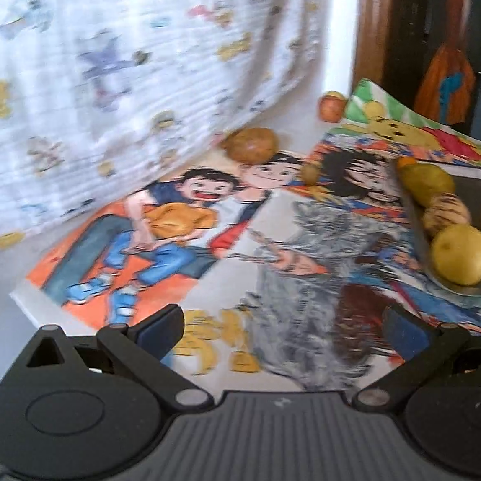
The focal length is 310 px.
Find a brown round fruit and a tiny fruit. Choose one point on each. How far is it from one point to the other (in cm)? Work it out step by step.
Brown round fruit: at (251, 145), depth ≈ 41.0 cm
Tiny fruit: at (310, 172), depth ≈ 38.1 cm
Offset across the image ≈ 8.8 cm
Depth offset = 41.0 − 38.1 = 2.9 cm
Straight-line distance = √(offset across the image² + depth offset²) = √(8.8² + 2.9²) = 9.3 cm
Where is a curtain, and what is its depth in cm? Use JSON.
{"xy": [113, 46], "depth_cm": 20.1}
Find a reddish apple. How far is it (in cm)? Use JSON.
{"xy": [332, 107], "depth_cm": 62.0}
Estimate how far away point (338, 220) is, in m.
0.327
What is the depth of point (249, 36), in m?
0.349
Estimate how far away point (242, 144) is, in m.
0.410
